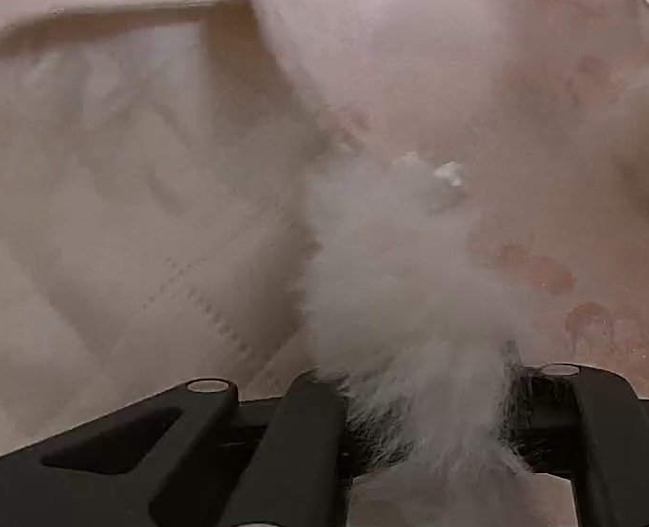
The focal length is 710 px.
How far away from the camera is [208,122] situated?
0.608 feet

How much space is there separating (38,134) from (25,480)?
0.429 feet

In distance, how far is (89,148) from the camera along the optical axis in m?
0.182

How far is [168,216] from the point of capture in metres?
0.177

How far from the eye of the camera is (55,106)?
18.4 cm

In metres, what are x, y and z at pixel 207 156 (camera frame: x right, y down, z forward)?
(-0.031, -0.028, 0.183)

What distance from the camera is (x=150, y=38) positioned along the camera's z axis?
7.44 inches

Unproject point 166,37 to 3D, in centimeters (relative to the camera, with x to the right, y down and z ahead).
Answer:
(-4.7, -6.3, 18.9)

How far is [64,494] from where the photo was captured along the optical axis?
2.82 inches

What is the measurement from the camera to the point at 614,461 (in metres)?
0.074

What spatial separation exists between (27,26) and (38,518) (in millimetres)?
161

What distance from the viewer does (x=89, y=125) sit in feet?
0.602

